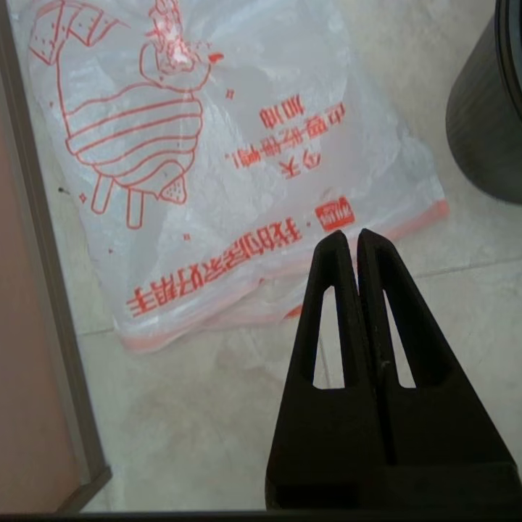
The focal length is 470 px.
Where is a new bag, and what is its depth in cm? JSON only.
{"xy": [209, 167], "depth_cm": 52.1}
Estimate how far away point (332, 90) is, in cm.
50.4
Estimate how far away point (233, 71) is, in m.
0.496
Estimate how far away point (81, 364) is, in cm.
59.0
